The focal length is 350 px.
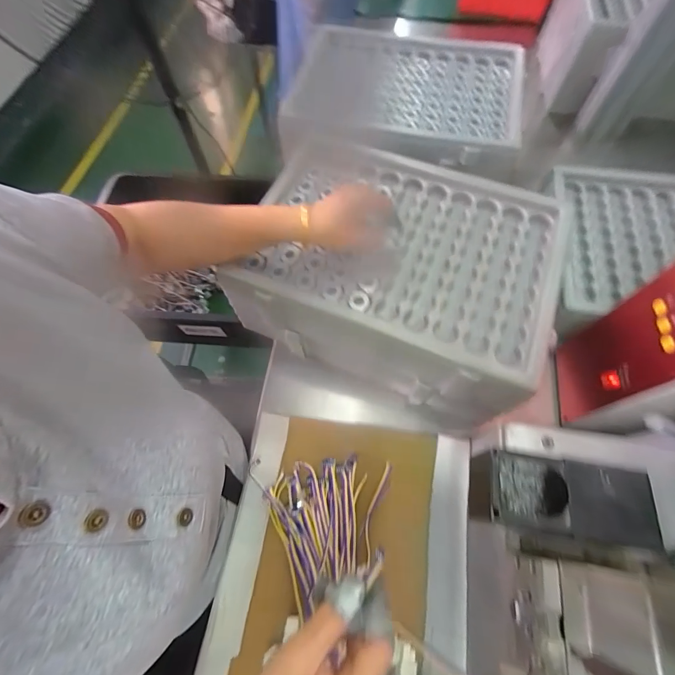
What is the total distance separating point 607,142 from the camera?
816mm

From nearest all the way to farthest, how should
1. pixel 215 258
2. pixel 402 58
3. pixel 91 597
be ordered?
pixel 91 597, pixel 215 258, pixel 402 58

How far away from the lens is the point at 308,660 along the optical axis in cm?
20.9

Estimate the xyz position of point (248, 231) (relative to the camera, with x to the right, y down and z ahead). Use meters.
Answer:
(-0.100, -0.119, 0.391)

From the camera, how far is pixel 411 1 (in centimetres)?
105.2

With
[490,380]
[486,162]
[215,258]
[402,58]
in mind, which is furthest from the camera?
[402,58]

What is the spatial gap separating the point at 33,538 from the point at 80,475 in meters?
0.033

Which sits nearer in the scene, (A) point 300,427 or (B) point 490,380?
(B) point 490,380

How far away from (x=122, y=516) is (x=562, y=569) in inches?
11.40

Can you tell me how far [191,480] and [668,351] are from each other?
43.7 centimetres

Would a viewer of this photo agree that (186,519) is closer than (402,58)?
Yes

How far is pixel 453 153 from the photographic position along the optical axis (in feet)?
1.847

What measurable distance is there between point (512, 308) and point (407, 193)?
0.228m

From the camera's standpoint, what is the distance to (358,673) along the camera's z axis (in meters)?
0.199

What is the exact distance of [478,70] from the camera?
2.120ft

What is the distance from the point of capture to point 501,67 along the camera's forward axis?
2.129 feet

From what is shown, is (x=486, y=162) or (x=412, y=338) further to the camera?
(x=486, y=162)

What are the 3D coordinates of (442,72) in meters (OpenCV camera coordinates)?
(0.197, -0.498, 0.651)

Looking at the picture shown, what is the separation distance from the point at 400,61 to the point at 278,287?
0.573m

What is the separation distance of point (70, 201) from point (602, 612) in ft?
1.622

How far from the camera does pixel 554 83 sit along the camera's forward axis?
31.71 inches

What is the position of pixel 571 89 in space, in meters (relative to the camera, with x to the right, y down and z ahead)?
(0.519, -0.550, 0.768)

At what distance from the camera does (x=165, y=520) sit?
0.233 m
